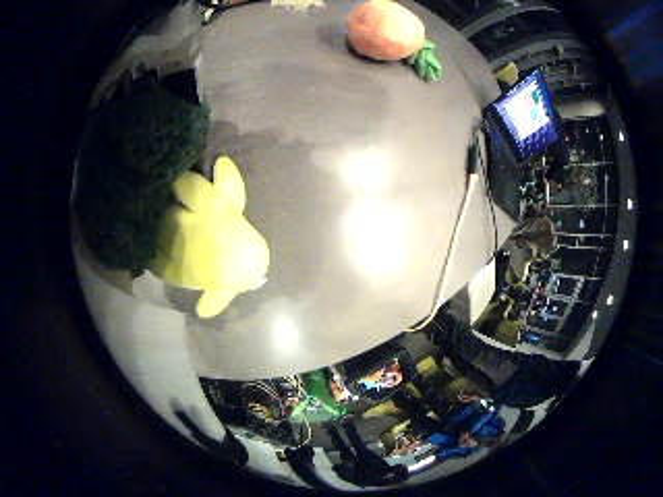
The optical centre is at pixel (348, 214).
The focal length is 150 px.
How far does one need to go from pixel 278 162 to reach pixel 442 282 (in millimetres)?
271

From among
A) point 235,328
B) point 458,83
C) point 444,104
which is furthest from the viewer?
point 458,83

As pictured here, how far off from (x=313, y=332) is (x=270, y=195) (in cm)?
14.7

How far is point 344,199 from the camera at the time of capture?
5.88 inches

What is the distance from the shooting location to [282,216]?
5.01 inches

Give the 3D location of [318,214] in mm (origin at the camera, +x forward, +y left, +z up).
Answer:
(139, 31, -6)

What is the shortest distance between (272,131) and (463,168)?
0.292 meters

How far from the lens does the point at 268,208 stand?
0.123 m

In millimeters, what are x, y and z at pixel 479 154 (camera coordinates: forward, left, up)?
(246, -258, 109)

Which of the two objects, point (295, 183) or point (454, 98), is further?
point (454, 98)

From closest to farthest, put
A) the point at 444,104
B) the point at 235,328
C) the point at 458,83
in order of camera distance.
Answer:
the point at 235,328 < the point at 444,104 < the point at 458,83

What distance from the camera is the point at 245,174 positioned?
4.51 inches

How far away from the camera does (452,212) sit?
21.8 centimetres

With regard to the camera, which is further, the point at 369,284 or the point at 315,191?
the point at 369,284

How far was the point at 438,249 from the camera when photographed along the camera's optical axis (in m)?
0.204

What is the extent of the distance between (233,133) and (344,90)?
126 mm

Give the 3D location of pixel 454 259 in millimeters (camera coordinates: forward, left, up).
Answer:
(223, -173, -87)

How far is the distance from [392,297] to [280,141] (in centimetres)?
21.1

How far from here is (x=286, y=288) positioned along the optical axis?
0.127 meters

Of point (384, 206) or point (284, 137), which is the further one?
point (384, 206)

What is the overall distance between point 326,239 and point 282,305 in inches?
3.09

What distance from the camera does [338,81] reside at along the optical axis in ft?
0.480

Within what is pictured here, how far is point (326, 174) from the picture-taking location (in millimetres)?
142
